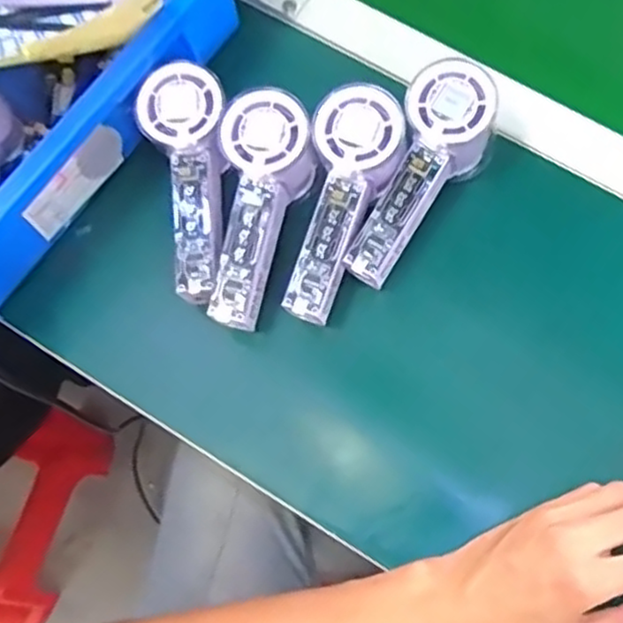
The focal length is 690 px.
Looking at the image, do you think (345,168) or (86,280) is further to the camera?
(86,280)

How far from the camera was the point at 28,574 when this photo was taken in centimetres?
115.3

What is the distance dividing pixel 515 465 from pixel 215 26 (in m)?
0.372

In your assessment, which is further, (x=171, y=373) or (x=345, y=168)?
(x=171, y=373)

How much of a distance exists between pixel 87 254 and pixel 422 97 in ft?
0.864

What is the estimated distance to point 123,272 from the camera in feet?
1.745

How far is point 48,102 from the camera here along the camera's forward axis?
560 millimetres

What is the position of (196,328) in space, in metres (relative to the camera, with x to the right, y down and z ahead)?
(-0.078, 0.015, 0.510)

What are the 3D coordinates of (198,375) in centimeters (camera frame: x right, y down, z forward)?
(-7.6, 4.7, 49.9)

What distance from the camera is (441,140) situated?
0.452 meters

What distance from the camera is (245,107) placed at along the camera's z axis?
47.1 cm

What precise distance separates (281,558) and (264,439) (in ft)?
0.731

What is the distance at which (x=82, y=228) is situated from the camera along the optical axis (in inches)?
21.22

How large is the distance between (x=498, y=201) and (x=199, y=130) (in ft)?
0.676

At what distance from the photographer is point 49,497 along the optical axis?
1179mm

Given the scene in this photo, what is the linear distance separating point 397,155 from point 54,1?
301 millimetres

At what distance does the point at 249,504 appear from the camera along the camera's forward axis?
0.625m

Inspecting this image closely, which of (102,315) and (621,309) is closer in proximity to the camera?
(621,309)

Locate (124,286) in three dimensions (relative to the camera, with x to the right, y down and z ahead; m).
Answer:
(-0.131, -0.014, 0.531)

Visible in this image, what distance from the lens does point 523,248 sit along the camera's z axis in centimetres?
47.5

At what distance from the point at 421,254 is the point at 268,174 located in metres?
0.113
